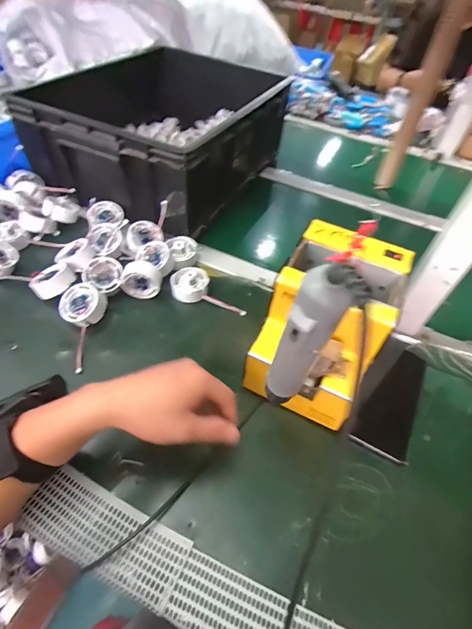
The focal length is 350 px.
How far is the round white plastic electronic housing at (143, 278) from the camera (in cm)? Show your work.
Endpoints: (120, 280), (162, 280)
Real size: about 6.4 cm
Size in the image = 162 - 120 = 42 px
Depth = focal length * real size / size in the image = 350 * 6.4 / 42 = 53.3 cm
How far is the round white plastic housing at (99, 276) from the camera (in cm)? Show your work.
Endpoints: (84, 270), (119, 291)
Real size: about 6.0 cm
Size in the image = sqrt((119 - 84)^2 + (291 - 270)^2) = 41 px
Depth = focal length * real size / size in the image = 350 * 6.0 / 41 = 51.2 cm
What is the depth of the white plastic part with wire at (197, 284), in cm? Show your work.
Endpoints: (171, 295), (245, 311)
Real size: about 11.6 cm
Size in the image = sqrt((245 - 171)^2 + (311 - 295)^2) = 76 px
Depth = focal length * real size / size in the image = 350 * 11.6 / 76 = 53.4 cm
